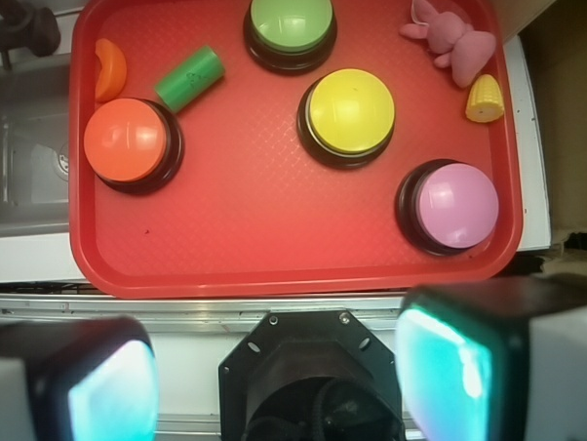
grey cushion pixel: not in view
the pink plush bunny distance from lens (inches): 11.4
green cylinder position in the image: (189,78)
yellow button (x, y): (349,115)
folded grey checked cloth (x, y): folded grey checked cloth not found
